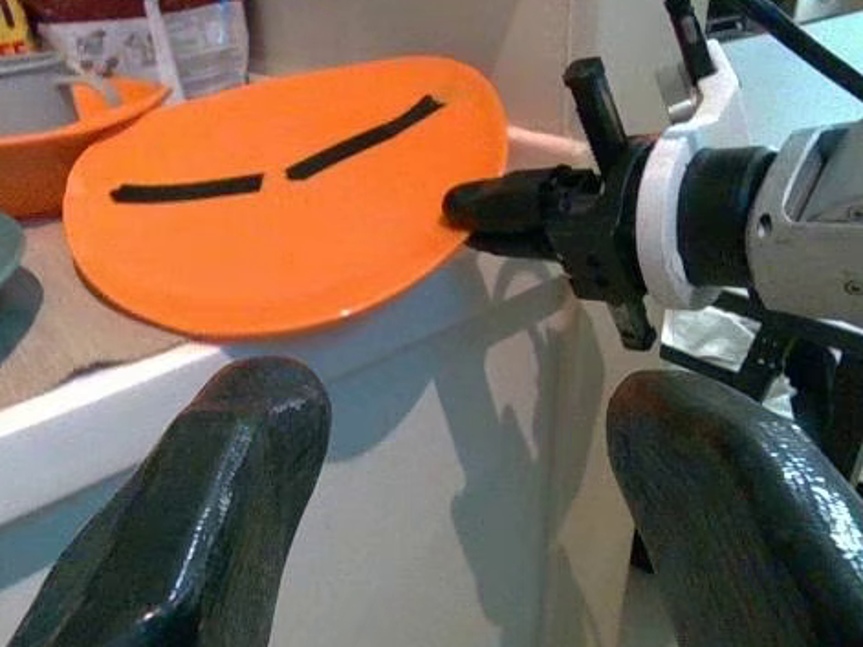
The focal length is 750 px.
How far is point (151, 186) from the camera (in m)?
0.391
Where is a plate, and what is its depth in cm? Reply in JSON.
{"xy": [295, 241], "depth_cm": 34.2}
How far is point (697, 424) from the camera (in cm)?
8.1
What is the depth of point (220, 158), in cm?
41.3
